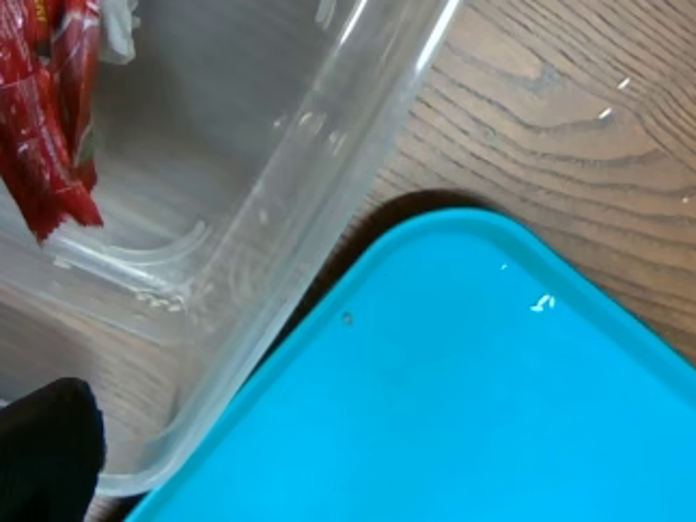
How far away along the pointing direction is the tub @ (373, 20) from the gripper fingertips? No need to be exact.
I'd say 20 cm.
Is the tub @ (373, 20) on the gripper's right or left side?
Left, I think.
